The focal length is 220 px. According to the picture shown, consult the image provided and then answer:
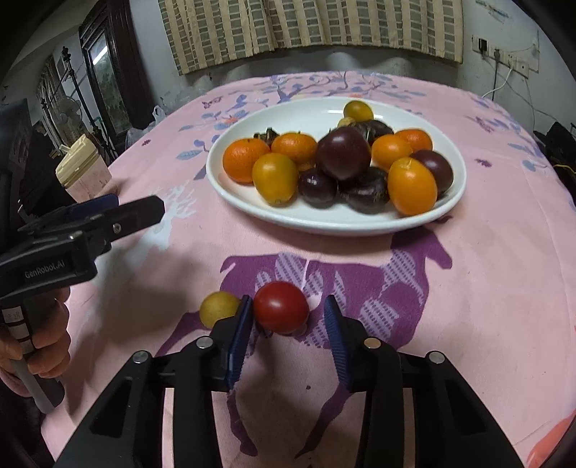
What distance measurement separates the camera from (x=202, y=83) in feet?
3.252

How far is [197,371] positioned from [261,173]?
138 millimetres

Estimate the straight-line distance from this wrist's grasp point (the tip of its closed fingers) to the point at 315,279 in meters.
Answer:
0.024

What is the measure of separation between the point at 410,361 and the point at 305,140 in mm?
172

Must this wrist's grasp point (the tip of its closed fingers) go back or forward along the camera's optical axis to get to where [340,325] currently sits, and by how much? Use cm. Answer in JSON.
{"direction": "back", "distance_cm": 3.9}

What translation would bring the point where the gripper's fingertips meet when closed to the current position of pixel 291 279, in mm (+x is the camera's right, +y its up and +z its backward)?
(0, 14, -16)

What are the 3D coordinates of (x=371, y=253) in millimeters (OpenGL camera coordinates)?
(56, -6, -143)

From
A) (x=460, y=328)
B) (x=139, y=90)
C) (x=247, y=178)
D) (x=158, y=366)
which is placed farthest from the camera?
(x=139, y=90)

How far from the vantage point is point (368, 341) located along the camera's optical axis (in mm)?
76

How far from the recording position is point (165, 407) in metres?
0.098

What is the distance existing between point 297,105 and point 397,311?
286 mm

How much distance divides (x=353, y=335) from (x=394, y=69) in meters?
1.090

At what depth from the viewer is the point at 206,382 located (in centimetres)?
6.1

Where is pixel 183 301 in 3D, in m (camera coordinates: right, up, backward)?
(-0.078, -0.041, -0.147)

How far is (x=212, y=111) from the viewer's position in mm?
404

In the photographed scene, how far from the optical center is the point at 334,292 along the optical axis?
134 mm

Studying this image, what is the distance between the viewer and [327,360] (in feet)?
0.361

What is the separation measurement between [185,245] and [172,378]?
0.135 meters

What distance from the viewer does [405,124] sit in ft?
0.724

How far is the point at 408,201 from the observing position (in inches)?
4.85

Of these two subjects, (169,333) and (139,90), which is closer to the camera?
(169,333)

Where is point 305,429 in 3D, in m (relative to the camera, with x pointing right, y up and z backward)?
(0.008, -0.097, -0.088)

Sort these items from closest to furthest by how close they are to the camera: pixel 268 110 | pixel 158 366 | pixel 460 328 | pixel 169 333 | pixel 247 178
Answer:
pixel 158 366, pixel 460 328, pixel 169 333, pixel 247 178, pixel 268 110

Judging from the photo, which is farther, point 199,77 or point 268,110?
point 199,77

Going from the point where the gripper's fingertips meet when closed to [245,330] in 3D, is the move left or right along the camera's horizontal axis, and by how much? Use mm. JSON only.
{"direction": "left", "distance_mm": 21}

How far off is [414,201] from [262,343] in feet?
0.416

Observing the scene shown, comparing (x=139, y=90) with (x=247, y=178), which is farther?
(x=139, y=90)
